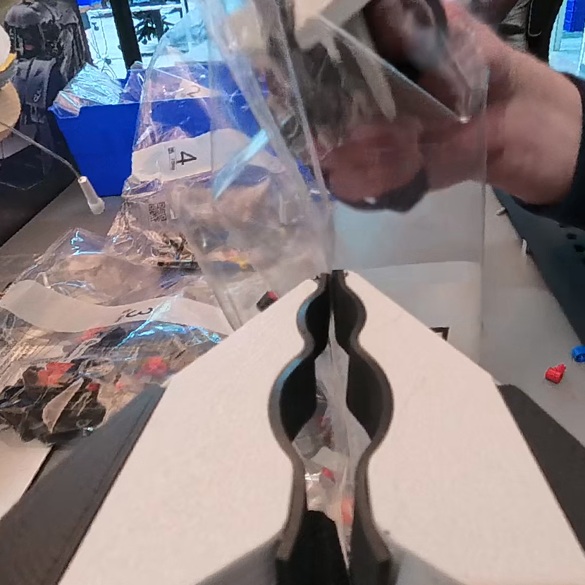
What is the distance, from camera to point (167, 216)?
0.528 m

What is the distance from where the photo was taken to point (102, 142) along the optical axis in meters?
0.654

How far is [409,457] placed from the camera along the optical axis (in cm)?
7.9

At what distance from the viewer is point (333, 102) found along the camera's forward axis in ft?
0.574

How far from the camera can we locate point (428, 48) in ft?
0.774

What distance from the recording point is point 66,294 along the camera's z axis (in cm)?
45.7

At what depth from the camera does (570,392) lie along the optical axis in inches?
12.80
